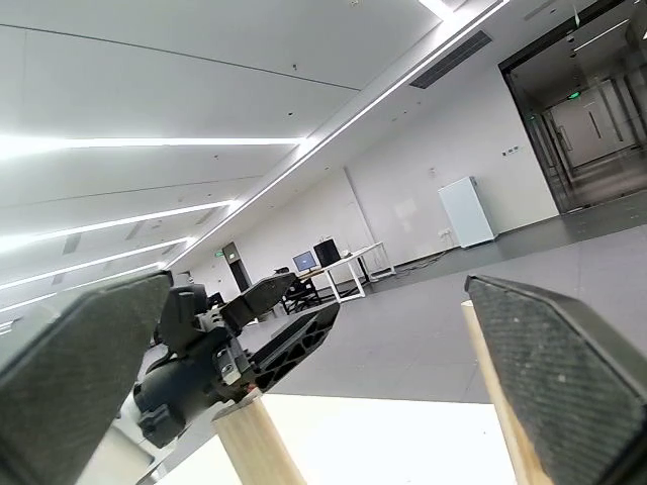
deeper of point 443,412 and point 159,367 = point 443,412
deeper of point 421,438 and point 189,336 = point 421,438
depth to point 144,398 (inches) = 7.8
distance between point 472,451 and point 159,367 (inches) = 15.1
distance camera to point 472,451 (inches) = 15.1
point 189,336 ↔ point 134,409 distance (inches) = 2.2
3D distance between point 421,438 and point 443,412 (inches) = 2.3
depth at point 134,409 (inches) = 7.7
